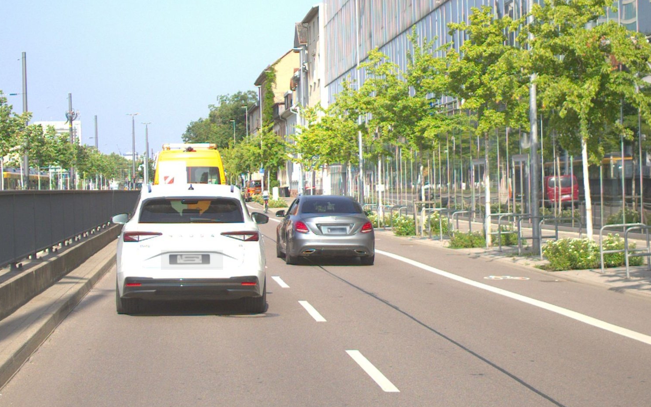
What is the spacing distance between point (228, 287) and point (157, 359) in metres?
2.65

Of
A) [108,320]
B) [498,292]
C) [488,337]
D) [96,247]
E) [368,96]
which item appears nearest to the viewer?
[488,337]

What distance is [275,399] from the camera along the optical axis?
38.5 feet

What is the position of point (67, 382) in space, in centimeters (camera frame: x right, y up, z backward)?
(-222, -153, -1277)

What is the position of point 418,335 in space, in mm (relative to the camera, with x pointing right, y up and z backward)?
(1051, -1484, -16845)

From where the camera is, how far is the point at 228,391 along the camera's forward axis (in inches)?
480

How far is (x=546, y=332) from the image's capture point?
1743 centimetres

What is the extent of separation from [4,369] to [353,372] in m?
3.11

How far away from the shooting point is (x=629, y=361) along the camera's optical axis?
575 inches

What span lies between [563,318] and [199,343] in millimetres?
5524

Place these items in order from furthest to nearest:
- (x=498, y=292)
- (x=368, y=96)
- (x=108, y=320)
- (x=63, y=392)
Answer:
1. (x=368, y=96)
2. (x=498, y=292)
3. (x=108, y=320)
4. (x=63, y=392)

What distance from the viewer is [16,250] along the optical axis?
17890mm

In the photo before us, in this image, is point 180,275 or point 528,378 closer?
point 528,378

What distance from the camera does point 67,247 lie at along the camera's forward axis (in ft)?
80.3

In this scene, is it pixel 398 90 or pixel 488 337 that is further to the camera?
pixel 398 90

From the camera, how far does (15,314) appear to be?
16.3m

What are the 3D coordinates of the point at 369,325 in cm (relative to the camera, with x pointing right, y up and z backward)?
(54, -147, -1813)

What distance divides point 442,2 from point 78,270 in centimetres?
4518

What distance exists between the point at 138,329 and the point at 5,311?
2.50 m

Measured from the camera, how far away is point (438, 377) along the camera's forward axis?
513 inches

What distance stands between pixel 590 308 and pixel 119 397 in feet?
34.9

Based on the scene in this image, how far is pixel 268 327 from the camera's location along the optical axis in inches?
695

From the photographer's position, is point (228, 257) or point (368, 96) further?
point (368, 96)
